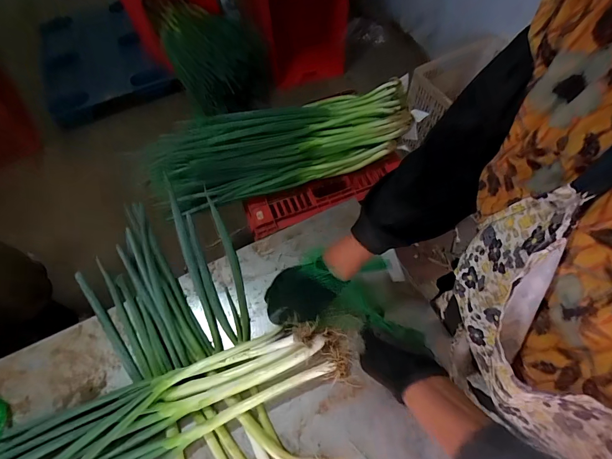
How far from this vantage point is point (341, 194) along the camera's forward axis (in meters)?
0.857

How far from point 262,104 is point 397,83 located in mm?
1156

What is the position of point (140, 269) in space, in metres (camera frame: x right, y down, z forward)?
(-0.313, 0.076, 0.627)

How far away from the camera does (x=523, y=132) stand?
25.5cm

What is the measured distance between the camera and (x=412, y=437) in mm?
482

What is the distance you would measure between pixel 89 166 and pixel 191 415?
1846mm

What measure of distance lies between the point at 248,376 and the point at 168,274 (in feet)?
0.819

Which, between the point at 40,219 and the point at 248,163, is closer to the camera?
the point at 248,163

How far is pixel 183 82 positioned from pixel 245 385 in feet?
5.783

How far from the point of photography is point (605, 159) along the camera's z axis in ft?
0.616

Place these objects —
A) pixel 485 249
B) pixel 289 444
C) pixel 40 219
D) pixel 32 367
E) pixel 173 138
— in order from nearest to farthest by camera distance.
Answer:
1. pixel 485 249
2. pixel 289 444
3. pixel 32 367
4. pixel 173 138
5. pixel 40 219

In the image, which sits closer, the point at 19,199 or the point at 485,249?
the point at 485,249

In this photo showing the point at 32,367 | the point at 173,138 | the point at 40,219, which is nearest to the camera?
the point at 32,367

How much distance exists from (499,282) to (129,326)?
1.897ft

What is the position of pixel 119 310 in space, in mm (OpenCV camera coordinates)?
(-337, 146, 600)

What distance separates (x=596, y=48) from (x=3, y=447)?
814 millimetres

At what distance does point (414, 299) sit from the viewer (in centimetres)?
60.6

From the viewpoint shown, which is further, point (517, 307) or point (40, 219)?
point (40, 219)

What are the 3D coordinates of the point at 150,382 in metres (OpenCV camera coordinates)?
(-0.239, 0.234, 0.509)

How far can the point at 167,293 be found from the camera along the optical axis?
1.983 ft

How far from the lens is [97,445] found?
0.476m

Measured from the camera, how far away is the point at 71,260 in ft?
5.535

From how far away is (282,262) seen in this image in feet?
2.070
